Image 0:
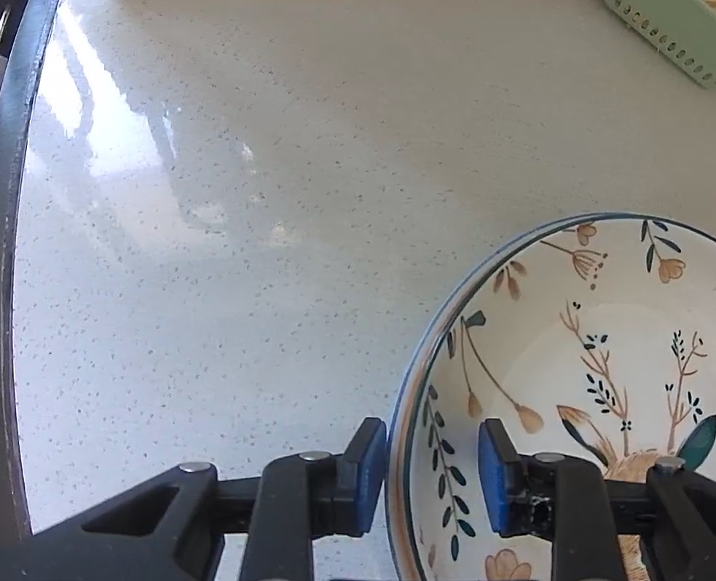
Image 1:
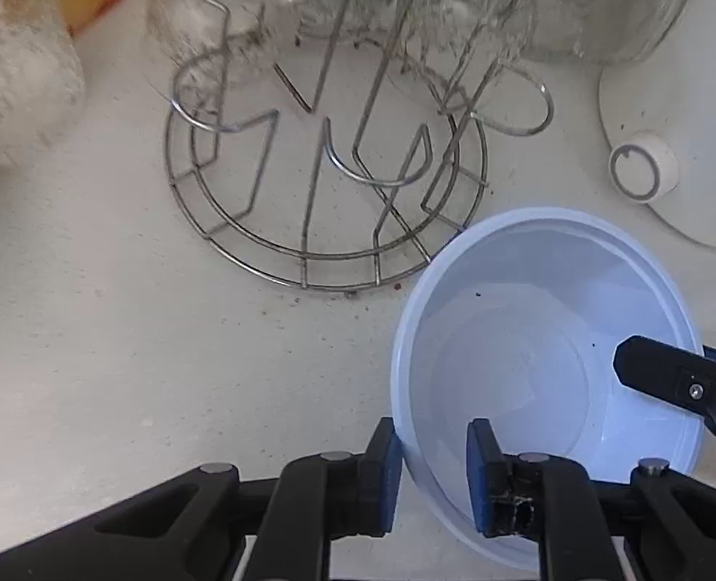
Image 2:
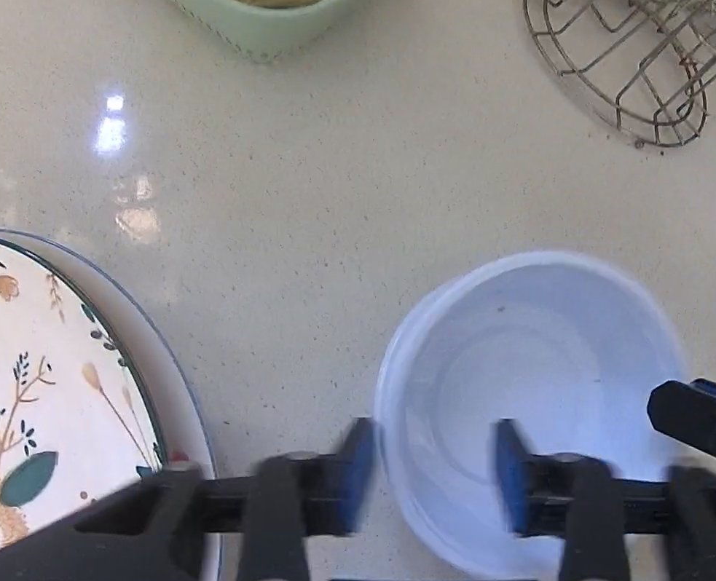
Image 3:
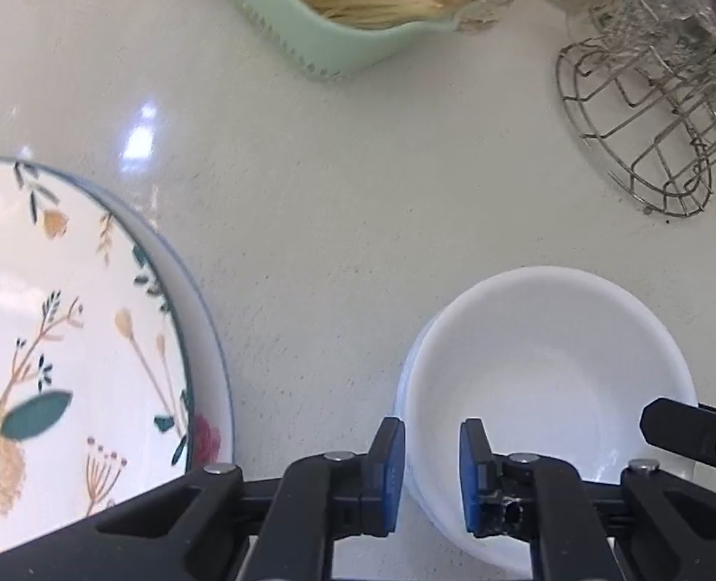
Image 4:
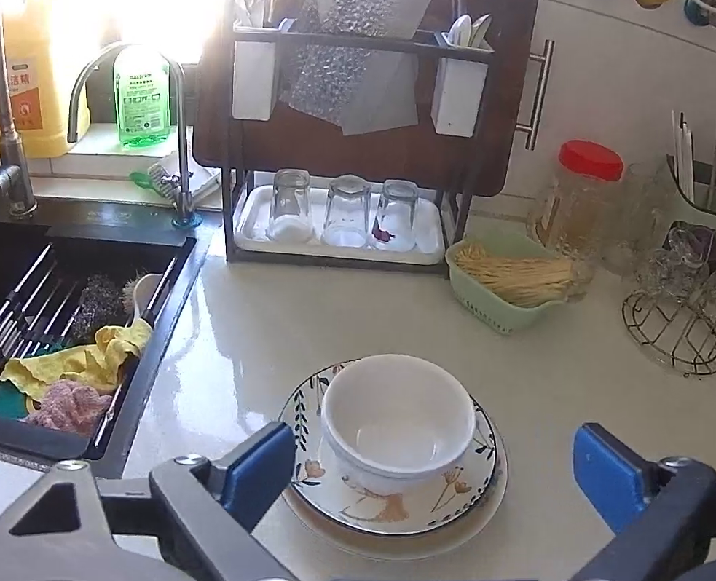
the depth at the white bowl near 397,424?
About 48.0 cm

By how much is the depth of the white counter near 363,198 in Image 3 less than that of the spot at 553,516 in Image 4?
16.4 cm

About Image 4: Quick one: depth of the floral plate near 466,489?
About 41.6 cm

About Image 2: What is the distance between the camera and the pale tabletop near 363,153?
About 27.1 cm

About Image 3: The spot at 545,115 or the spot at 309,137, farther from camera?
The spot at 545,115

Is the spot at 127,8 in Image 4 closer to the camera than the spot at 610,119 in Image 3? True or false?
False

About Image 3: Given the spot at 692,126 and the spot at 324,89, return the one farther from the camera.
The spot at 692,126

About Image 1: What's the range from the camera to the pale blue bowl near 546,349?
About 19.5 cm

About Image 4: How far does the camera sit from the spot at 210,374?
About 54.7 cm

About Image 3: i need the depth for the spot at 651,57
About 32.4 cm

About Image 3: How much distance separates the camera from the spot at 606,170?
About 35.0 cm

